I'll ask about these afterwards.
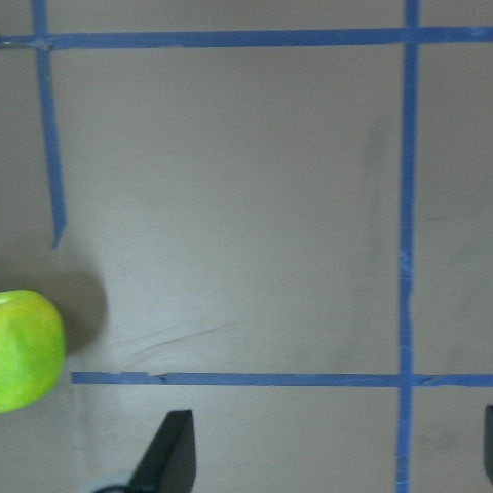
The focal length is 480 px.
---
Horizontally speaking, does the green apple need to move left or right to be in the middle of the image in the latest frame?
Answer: right
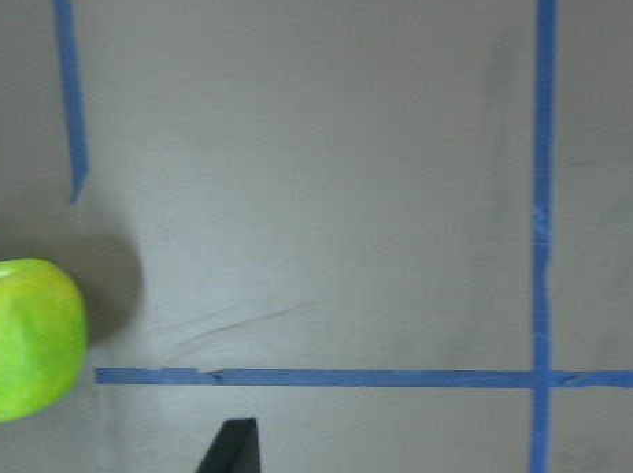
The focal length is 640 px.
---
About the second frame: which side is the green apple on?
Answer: left
